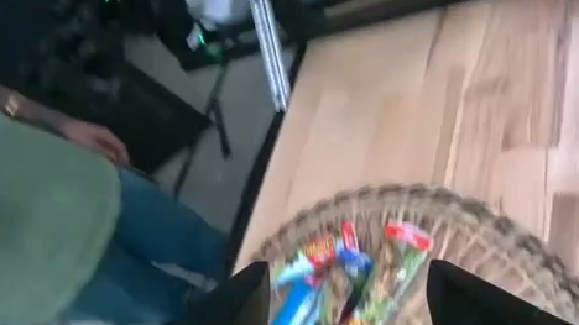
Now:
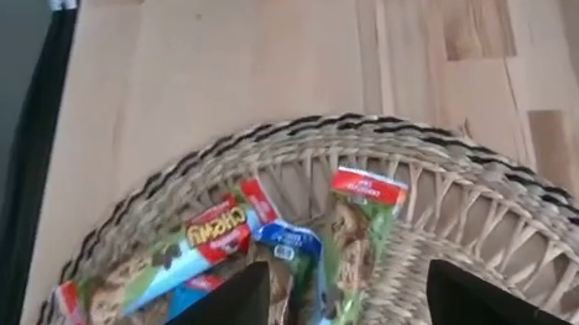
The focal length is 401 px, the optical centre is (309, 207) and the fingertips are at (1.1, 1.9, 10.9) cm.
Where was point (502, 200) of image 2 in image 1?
[507, 260]
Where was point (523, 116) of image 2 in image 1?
[550, 197]
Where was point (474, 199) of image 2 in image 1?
[487, 256]
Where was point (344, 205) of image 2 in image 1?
[388, 246]
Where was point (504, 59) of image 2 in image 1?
[546, 150]
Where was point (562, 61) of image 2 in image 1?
out of view
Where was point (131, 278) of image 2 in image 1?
[274, 268]
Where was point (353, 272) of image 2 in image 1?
[380, 286]
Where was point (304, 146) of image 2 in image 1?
[385, 204]
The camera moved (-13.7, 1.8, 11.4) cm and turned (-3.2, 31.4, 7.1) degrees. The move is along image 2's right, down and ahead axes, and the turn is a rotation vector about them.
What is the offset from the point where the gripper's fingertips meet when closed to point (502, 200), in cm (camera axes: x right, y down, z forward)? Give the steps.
Same point in image 1: (507, 260)
Lens distortion: small
Without the rotation = (507, 260) rotated by (3.2, -31.4, -7.1) degrees = (276, 223)
Shift in x = 276 − 502 = -226 px
Pixels from centre = 276 − 309 = -33 px
Depth = (focal length × move right − pixels from centre × move ahead) / shift = (401 × (-13.7) − (-33) × 11.4) / (-226) = (-5493.7 − (-376.2)) / (-226) = -5117.5 / (-226) = 22.6 cm
Right of the camera = (x − centre x) × depth / focal length = (502 − 309) × 22.6 / 401 = 10.9 cm
Down from the camera = (y − centre y) × depth / focal length = (200 − 207) × 22.6 / 401 = -0.4 cm
From the fingertips = (right, down, depth) − fingertips = (10.9, -0.4, 22.6) − (1.1, 1.9, 10.9) = (9.8, -2.3, 11.7) cm
Between the fingers? no
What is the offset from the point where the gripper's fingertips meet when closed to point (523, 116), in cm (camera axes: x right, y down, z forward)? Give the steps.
Same point in image 1: (550, 197)
Lens distortion: small
Without the rotation = (550, 197) rotated by (3.2, -31.4, -7.1) degrees = (303, 164)
Shift in x = 303 − 523 = -220 px
Pixels from centre = 303 − 309 = -6 px
Depth = (focal length × move right − pixels from centre × move ahead) / shift = (401 × (-13.7) − (-6) × 11.4) / (-220) = (-5493.7 − (-68.4)) / (-220) = -5425.3 / (-220) = 24.7 cm
Right of the camera ≈ 13.4 cm
Down from the camera ≈ -5.6 cm
From the fingertips = (right, down, depth) − fingertips = (13.4, -5.6, 24.7) − (1.1, 1.9, 10.9) = (12.3, -7.5, 13.8) cm
Between the fingers? no
